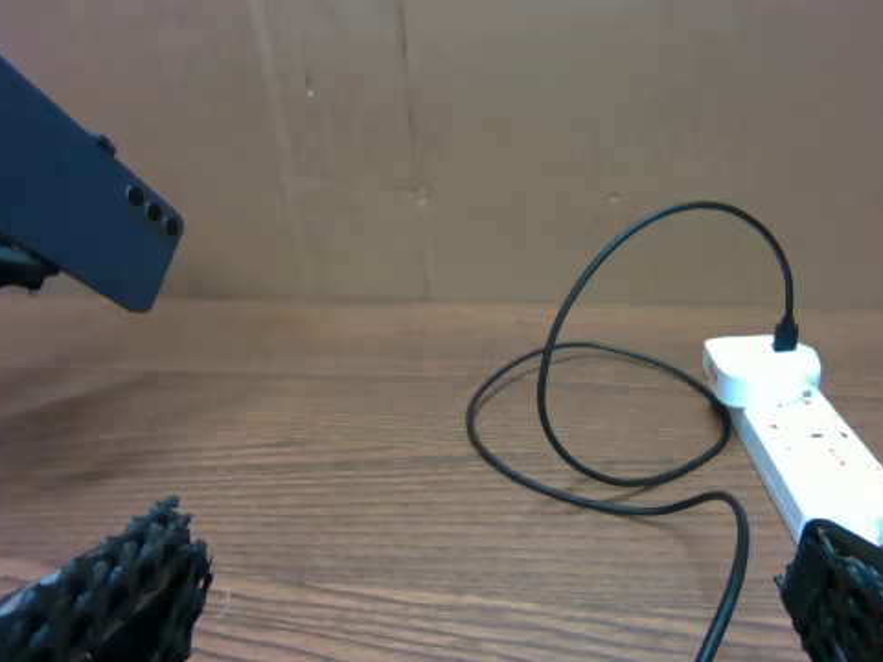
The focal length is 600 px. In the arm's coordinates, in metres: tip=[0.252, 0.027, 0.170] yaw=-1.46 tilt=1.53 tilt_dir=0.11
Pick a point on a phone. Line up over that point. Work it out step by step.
Phone: pixel (41, 175)
Spot straight below the gripper: below the image
Error right in the image ≈ -0.261 m
Error up in the image ≈ 0.262 m
Image right, in the arm's axes = (cos(yaw), sin(yaw)) = (cos(-1.46), sin(-1.46)) = (0.111, -0.994)
Image up, in the arm's axes = (-sin(yaw), cos(yaw)) = (0.994, 0.111)
Move = error right × image right + error up × image up = -0.261 × (0.111, -0.994) + 0.262 × (0.994, 0.111) = (0.231, 0.289) m
Goal = tip + move = (0.252, 0.027) + (0.231, 0.289) = (0.483, 0.316) m
Length of the move = √(0.231² + 0.289²) = 0.370 m
Lined up to begin with (within 0.02 m)? 0.370 ≥ 0.02, so no
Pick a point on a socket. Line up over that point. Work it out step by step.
Socket: pixel (806, 442)
Spot straight below the gripper: below the image
Error right in the image ≈ 0.175 m
Error up in the image ≈ 0.222 m
Image right, in the arm's axes = (cos(yaw), sin(yaw)) = (cos(-1.46), sin(-1.46)) = (0.111, -0.994)
Image up, in the arm's axes = (-sin(yaw), cos(yaw)) = (0.994, 0.111)
Move = error right × image right + error up × image up = 0.175 × (0.111, -0.994) + 0.222 × (0.994, 0.111) = (0.240, -0.149) m
Goal = tip + move = (0.252, 0.027) + (0.240, -0.149) = (0.492, -0.122) m
Length of the move = √(0.240² + (-0.149)²) = 0.282 m
Lined up to begin with (within 0.02 m)? 0.282 ≥ 0.02, so no
